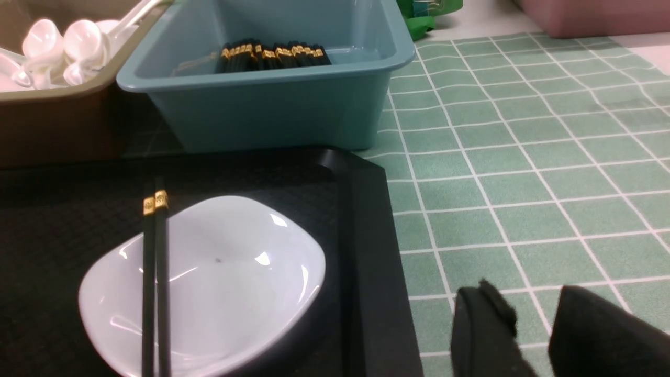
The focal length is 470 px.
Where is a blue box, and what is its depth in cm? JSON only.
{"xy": [272, 110], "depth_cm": 38.4}
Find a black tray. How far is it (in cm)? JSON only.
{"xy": [366, 235], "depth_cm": 29.2}
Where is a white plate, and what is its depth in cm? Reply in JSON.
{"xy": [235, 272], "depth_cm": 30.9}
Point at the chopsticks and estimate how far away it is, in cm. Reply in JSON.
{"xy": [162, 273], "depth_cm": 30.0}
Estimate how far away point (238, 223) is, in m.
0.318
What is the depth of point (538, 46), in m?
0.587
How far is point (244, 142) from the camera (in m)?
0.415
